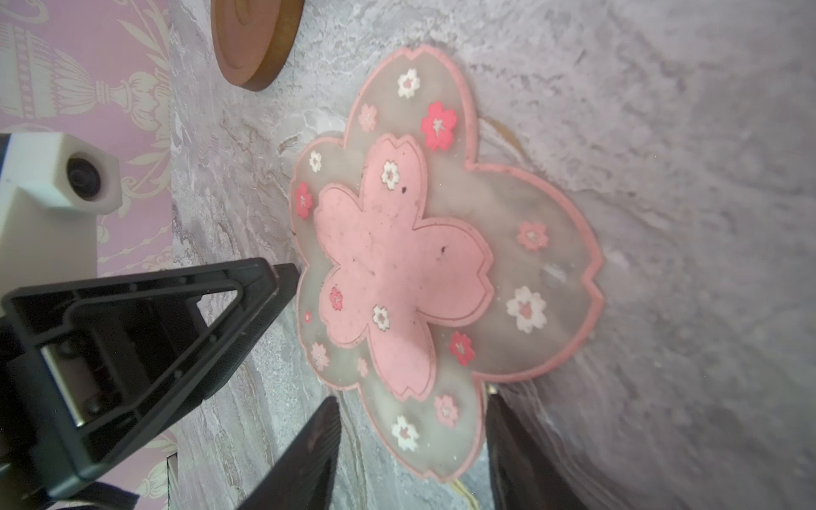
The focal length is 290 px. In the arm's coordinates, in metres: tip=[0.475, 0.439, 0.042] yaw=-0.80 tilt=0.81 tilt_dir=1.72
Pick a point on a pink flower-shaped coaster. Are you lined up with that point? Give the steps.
Pink flower-shaped coaster: pixel (398, 264)
Where the gripper would land if lowered vertically: (440, 388)
Error right in the image ≈ -0.020 m
Error up in the image ≈ 0.044 m
Image right, in the arm's axes = (cos(yaw), sin(yaw)) = (cos(-0.80), sin(-0.80)) = (0.697, -0.717)
Image up, in the arm's axes = (-sin(yaw), cos(yaw)) = (0.717, 0.697)
Move = error right × image right + error up × image up = -0.020 × (0.697, -0.717) + 0.044 × (0.717, 0.697) = (0.018, 0.045) m
New position = tip + move = (0.475, 0.439) + (0.018, 0.045) = (0.493, 0.484) m
Length of the move = √(0.018² + 0.045²) = 0.048 m
Lined up (within 0.02 m)? 0.048 ≥ 0.02, so no
